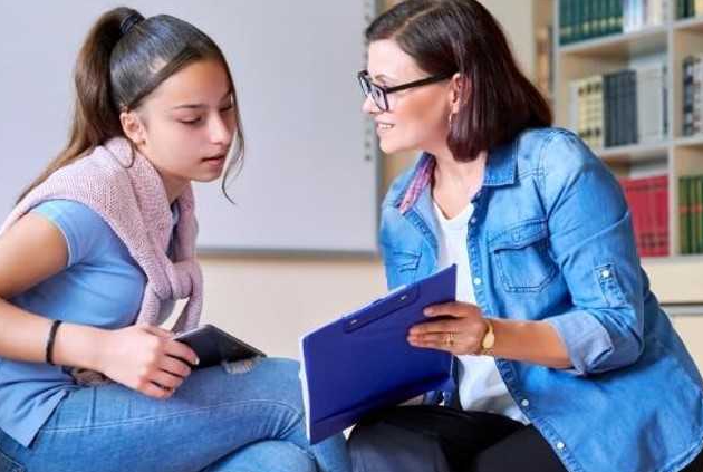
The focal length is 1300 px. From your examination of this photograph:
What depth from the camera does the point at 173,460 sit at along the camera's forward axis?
160 centimetres

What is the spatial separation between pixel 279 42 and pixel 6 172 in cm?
77

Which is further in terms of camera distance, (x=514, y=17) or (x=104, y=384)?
(x=514, y=17)

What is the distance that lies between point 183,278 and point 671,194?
6.51 feet

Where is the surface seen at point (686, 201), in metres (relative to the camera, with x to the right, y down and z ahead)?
(0.88, -0.09, 3.42)

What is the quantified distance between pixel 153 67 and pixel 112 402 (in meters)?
0.47

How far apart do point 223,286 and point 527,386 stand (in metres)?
1.51

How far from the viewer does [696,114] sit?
3.40 metres

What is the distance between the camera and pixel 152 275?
1.70 m

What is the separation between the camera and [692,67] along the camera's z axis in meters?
3.41

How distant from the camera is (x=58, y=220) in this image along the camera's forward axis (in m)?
1.61

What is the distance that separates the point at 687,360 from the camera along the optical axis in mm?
1711

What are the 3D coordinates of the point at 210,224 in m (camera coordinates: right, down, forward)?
(-0.34, -0.03, 3.09)

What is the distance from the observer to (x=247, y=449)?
166cm

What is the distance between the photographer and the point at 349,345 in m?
1.47

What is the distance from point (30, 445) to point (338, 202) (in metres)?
1.74

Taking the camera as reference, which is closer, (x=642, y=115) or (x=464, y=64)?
(x=464, y=64)

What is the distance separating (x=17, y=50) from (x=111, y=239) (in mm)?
1319

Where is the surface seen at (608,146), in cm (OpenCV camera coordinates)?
(72, -25, 366)

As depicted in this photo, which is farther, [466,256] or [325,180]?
[325,180]

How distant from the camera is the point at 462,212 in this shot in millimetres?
1801
